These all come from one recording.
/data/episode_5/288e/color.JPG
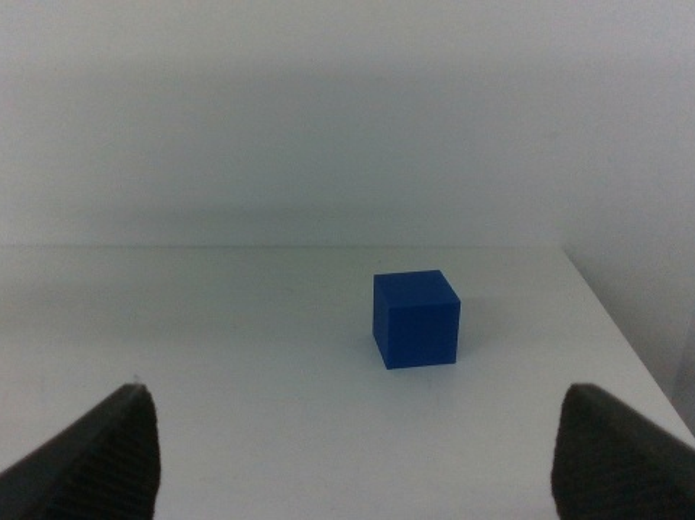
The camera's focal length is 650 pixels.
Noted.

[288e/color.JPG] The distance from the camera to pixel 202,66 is 57.3 cm.
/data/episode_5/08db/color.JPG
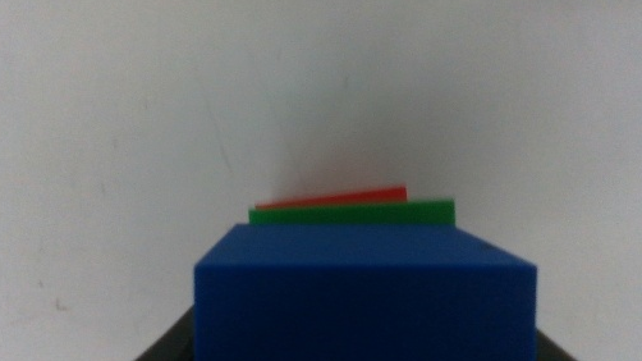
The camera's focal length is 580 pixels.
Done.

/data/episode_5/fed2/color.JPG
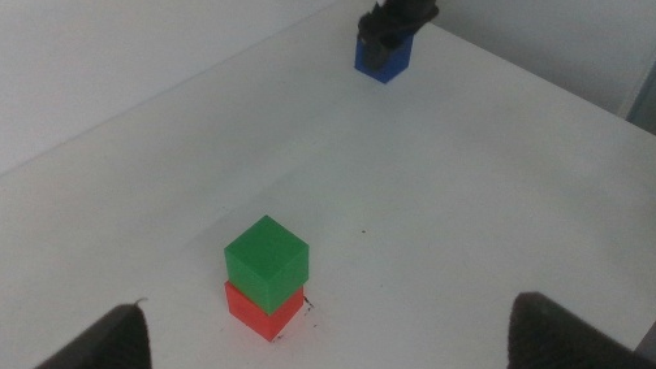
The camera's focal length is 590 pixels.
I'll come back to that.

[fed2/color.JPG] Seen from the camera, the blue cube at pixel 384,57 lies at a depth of 70.7 cm.
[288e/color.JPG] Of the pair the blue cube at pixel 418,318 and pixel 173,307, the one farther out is pixel 173,307.
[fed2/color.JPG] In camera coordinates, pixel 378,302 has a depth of 55.4 cm.
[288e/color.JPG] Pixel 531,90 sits 59.0 cm from the camera.
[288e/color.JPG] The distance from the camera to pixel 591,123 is 60.4 cm.
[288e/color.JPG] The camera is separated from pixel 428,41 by 57.0 cm.
